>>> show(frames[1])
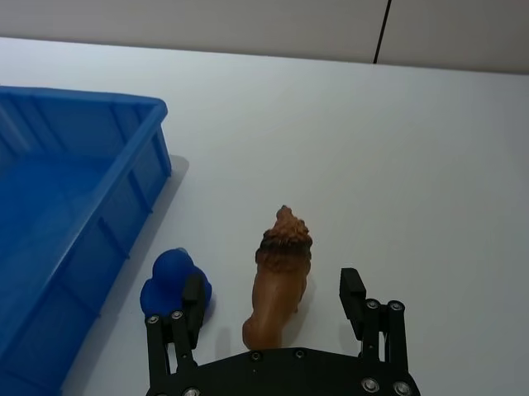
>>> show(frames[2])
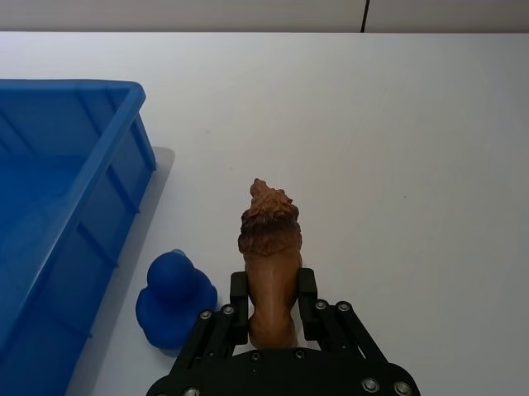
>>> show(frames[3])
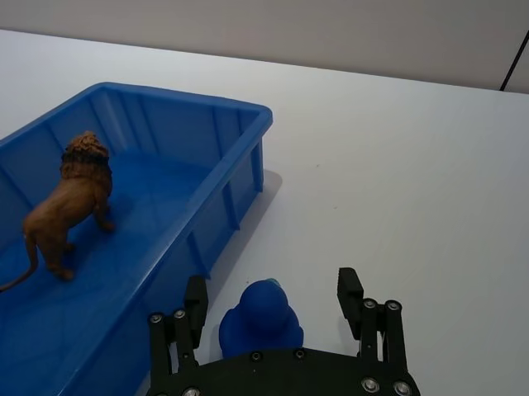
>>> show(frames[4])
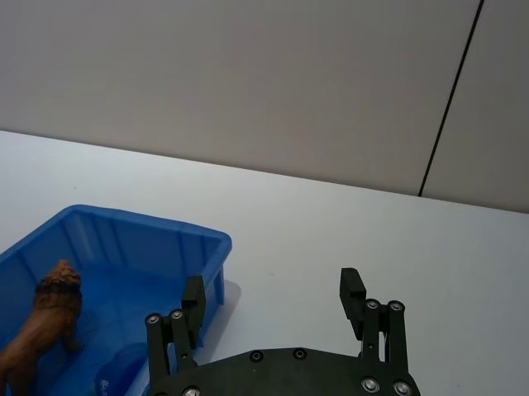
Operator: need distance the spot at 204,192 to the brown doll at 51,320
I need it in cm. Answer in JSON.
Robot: {"estimate_cm": 27.3}
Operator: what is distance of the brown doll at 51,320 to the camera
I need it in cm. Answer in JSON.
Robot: {"estimate_cm": 23.7}
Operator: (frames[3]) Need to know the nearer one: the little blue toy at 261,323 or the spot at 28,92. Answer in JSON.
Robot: {"estimate": "little blue toy at 261,323"}
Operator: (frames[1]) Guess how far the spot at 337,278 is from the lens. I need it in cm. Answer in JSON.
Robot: {"estimate_cm": 25.0}
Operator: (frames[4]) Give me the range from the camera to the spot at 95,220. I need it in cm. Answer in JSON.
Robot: {"estimate_cm": 32.0}
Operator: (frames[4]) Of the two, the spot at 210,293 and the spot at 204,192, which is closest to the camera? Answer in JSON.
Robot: {"estimate": "spot at 210,293"}
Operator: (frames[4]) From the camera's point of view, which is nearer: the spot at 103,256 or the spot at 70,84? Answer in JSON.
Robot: {"estimate": "spot at 103,256"}
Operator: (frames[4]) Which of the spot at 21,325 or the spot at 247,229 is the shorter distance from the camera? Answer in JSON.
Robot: {"estimate": "spot at 21,325"}
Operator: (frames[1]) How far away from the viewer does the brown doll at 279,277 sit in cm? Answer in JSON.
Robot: {"estimate_cm": 18.3}
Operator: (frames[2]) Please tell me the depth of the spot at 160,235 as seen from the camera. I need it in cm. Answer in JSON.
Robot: {"estimate_cm": 24.7}
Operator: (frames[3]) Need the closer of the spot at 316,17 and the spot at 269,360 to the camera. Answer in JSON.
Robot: {"estimate": "spot at 269,360"}
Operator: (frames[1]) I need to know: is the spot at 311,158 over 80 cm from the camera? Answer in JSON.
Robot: {"estimate": false}
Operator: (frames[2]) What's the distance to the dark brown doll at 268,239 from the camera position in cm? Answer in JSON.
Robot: {"estimate_cm": 16.4}
